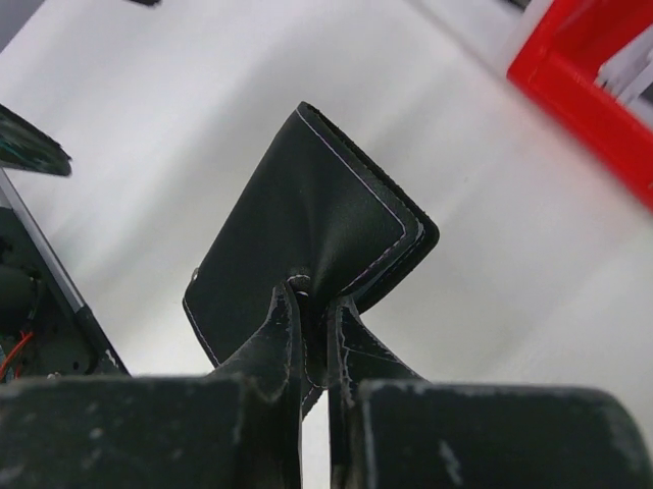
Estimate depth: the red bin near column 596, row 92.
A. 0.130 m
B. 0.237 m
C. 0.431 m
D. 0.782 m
B.

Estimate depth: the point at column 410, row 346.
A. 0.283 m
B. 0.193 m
A.

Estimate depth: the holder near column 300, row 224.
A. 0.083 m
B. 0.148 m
B.

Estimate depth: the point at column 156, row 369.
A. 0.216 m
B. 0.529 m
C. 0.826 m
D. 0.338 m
D.

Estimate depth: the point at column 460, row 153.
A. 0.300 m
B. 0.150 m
A.

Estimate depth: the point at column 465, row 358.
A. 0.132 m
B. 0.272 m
B.

